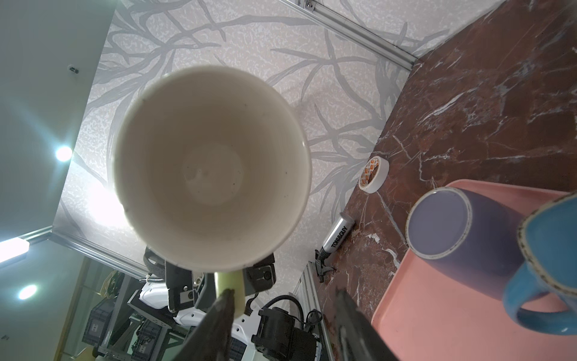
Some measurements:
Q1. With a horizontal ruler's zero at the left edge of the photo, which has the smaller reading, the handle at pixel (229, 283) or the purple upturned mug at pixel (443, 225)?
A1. the handle

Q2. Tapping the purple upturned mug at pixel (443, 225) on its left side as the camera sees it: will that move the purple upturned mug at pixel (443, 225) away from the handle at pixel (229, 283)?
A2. yes

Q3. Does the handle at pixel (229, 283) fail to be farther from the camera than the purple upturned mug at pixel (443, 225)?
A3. yes

